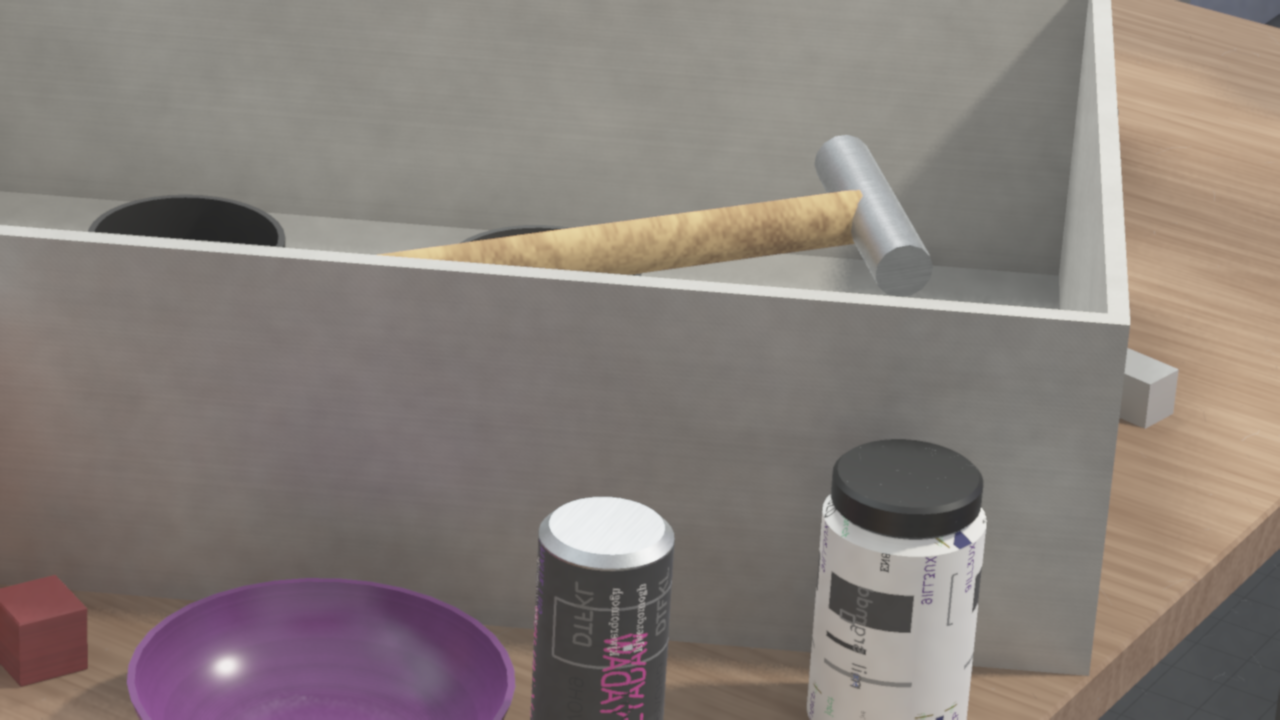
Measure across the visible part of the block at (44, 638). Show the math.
Physical size ≈ 4.4 cm
Edges: (44, 577), (44, 680)
Size in the image = 680 - 577 = 103 px
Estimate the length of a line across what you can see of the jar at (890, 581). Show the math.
Physical size ≈ 6.7 cm
Edges: (817, 576), (979, 589)
Size in the image = sqrt((979 - 817)^2 + (589 - 576)^2) = 163 px
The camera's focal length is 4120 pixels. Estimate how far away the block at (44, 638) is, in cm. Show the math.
Distance = focal length * physical size / size in the image = 4120 * 4.4 / 103 = 176.0 cm
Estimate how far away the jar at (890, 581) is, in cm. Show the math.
Distance = focal length * physical size / size in the image = 4120 * 6.7 / 163 = 169.3 cm
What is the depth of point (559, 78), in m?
2.098
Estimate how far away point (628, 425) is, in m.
1.742
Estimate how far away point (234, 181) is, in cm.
213.9
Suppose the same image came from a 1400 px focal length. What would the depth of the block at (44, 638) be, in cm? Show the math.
Distance = focal length * physical size / size in the image = 1400 * 4.4 / 103 = 59.8 cm
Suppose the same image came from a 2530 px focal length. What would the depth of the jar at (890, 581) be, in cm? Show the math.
Distance = focal length * physical size / size in the image = 2530 * 6.7 / 163 = 104.0 cm
